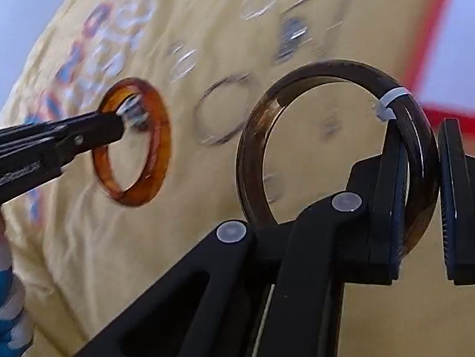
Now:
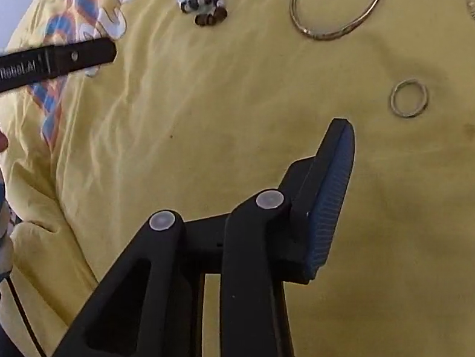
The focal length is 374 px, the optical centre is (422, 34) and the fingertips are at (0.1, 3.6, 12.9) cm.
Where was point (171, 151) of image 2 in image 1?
[122, 231]
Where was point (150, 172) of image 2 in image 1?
[108, 247]
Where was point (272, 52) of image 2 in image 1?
[183, 153]
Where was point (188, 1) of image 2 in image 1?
[128, 110]
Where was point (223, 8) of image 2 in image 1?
[152, 116]
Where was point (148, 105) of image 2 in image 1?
[105, 195]
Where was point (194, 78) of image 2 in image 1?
[134, 175]
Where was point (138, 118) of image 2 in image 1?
[99, 206]
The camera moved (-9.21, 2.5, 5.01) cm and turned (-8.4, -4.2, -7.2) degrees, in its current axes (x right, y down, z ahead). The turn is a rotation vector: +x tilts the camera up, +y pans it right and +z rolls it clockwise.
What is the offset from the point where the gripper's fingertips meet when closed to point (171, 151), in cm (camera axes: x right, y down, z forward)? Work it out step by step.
Same point in image 1: (122, 231)
Lens distortion: too large to triangulate
Estimated depth ≈ 19.5 cm
Right of the camera ≈ -16.4 cm
Down from the camera ≈ 7.7 cm
From the fingertips = (right, down, depth) − fingertips = (-16.4, 7.7, 19.5) − (0.1, 3.6, 12.9) = (-16.5, 4.1, 6.6) cm
Between the fingers? no
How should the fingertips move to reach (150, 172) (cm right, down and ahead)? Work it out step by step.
Same point in image 1: (108, 247)
Lens distortion: too large to triangulate
Estimated depth ≈ 18.7 cm
Right of the camera ≈ -18.2 cm
Down from the camera ≈ 9.2 cm
From the fingertips = (right, down, depth) − fingertips = (-18.2, 9.2, 18.7) − (0.1, 3.6, 12.9) = (-18.3, 5.6, 5.8) cm
Between the fingers? no
